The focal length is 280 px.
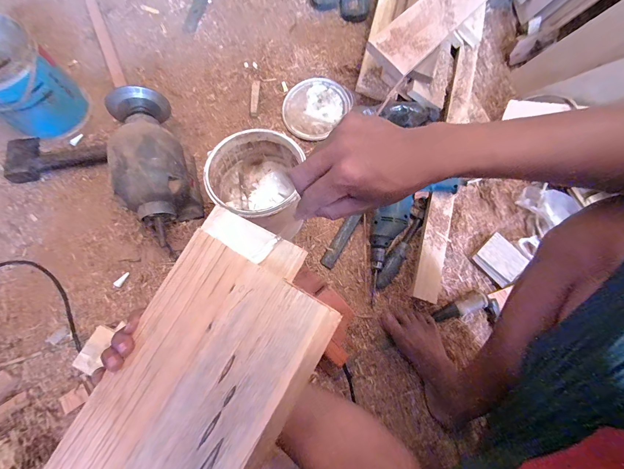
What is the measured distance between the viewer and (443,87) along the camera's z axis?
760mm

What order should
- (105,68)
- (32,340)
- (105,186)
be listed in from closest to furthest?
(32,340) < (105,186) < (105,68)

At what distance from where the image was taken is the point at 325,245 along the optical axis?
0.66 meters

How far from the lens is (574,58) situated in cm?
77.2

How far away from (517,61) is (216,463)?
3.859ft

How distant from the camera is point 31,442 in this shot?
0.54 m

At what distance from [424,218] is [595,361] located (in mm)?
416

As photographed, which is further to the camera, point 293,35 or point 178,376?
point 293,35

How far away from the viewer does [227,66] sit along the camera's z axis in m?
0.83

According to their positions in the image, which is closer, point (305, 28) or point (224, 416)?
point (224, 416)

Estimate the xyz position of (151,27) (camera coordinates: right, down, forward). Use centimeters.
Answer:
(-49.0, -63.3, 87.0)

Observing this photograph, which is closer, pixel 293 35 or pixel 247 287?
pixel 247 287

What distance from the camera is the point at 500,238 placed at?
0.64 m

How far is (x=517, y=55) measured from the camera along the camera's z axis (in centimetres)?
85.5

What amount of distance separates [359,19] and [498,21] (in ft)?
1.46

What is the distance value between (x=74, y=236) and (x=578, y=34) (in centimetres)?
136.3

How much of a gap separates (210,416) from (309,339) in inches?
4.42

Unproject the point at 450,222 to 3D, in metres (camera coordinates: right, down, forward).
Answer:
(0.313, -0.027, 0.646)

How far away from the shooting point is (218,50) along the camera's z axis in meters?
0.85

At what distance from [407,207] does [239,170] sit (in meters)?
0.39

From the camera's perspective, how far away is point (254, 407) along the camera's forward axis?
0.764 ft

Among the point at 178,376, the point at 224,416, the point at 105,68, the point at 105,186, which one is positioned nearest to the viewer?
the point at 224,416

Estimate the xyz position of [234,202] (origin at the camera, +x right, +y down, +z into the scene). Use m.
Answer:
(-0.169, -0.070, 0.622)
